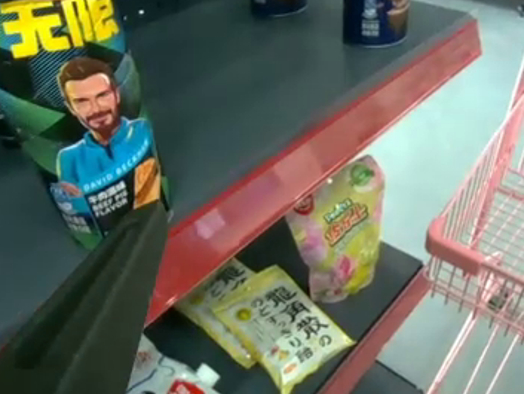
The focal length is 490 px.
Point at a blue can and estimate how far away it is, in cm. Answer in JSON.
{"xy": [370, 33], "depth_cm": 47.1}
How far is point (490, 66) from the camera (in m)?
2.35
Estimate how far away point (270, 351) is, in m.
0.69
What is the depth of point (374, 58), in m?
0.46
